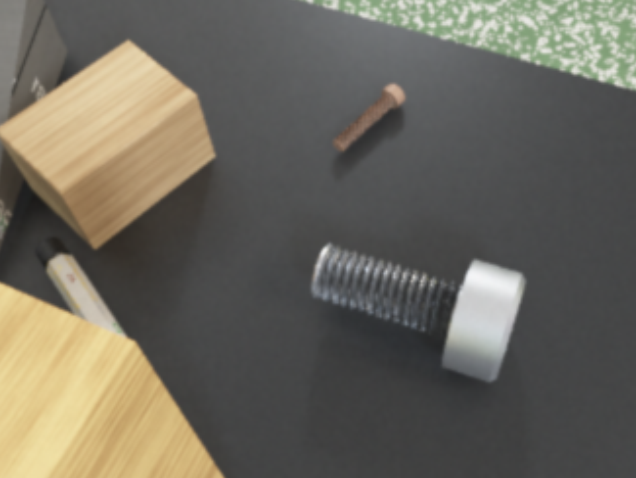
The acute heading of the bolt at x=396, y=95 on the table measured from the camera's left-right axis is 47 degrees.
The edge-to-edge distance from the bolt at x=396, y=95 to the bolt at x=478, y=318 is 0.06 meters.
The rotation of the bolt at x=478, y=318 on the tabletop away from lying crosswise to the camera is 22 degrees.
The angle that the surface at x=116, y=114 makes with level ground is 0 degrees.
